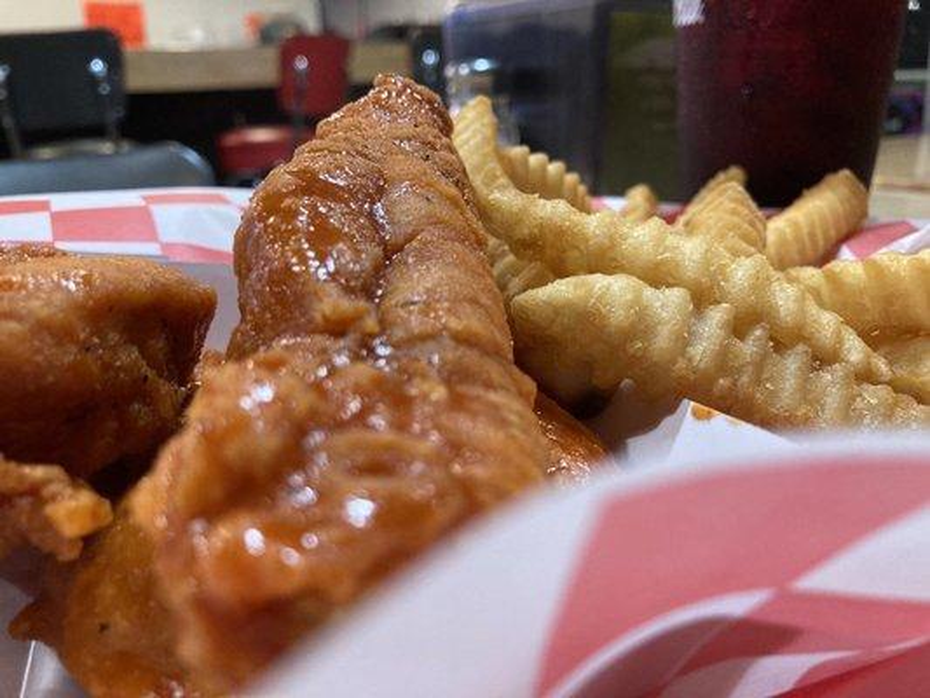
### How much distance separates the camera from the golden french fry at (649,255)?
The camera is 21.4 cm from the golden french fry at (649,255).

